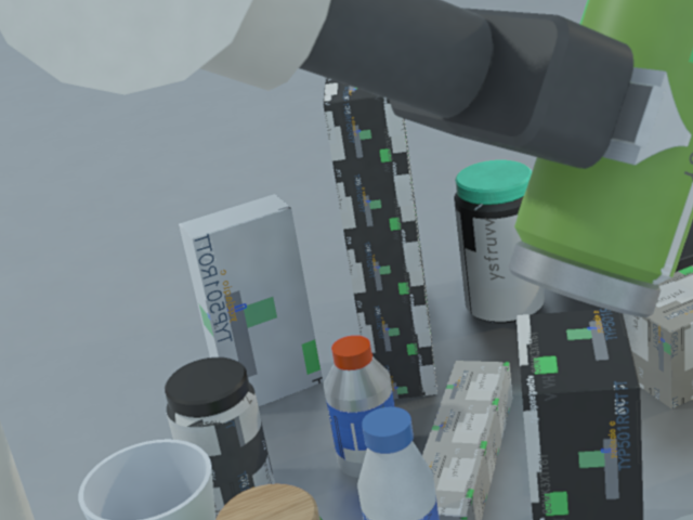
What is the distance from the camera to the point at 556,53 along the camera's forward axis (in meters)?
0.38

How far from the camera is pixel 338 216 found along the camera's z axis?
1.31 metres

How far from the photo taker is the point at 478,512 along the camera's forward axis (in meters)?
0.79

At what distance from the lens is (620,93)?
39.6cm

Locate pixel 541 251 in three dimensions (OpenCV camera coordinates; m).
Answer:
(0.082, -0.003, 0.460)

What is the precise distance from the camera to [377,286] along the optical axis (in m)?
0.90

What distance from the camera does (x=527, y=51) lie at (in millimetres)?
395

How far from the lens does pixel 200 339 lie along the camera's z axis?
109.5cm

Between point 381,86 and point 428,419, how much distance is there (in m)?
0.56

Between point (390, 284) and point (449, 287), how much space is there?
0.23 m

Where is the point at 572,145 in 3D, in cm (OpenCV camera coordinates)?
(8.1, -4.1, 39.3)

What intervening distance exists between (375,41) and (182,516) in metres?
0.41

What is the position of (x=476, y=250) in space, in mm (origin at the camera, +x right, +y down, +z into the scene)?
(120, -8, 1006)

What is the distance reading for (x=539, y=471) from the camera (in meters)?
0.67

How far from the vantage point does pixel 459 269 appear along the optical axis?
1147 mm
